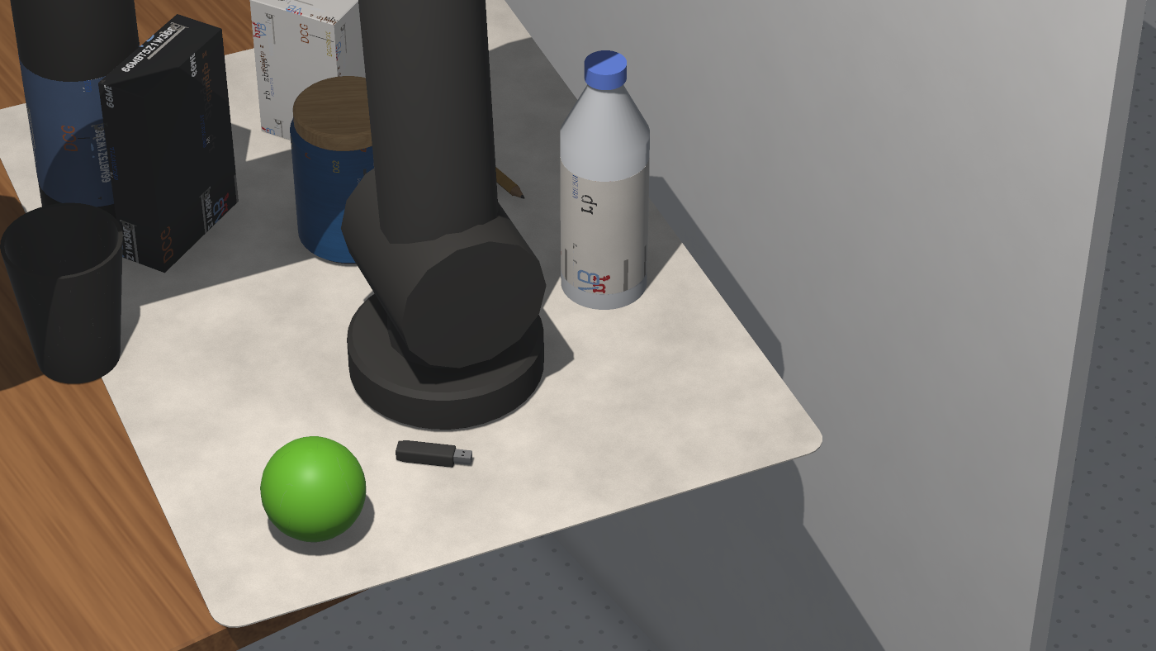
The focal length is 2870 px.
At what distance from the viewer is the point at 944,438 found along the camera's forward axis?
2473 millimetres

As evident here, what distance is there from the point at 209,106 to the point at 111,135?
8.3cm

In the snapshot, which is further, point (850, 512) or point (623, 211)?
point (850, 512)

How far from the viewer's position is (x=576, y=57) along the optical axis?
2.79m

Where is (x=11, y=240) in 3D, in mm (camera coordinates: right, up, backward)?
(-399, 60, -2021)

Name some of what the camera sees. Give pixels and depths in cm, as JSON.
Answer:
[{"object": "ball", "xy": [313, 489], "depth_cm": 188.7}, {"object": "cup", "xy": [68, 287], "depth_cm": 198.4}]

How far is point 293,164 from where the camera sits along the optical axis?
6.981ft

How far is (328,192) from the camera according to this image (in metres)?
2.11

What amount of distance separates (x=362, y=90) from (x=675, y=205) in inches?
26.06

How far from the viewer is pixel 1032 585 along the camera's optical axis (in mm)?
2440

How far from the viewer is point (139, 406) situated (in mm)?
2038

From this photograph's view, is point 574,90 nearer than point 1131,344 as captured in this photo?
Yes

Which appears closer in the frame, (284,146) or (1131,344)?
(284,146)

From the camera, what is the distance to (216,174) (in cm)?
217.3

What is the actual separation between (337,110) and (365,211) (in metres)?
0.14

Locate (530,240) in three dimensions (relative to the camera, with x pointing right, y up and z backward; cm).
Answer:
(-3.6, 6.4, -218.0)

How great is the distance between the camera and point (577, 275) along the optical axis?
210.6cm

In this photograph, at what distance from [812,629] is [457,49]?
1.12m
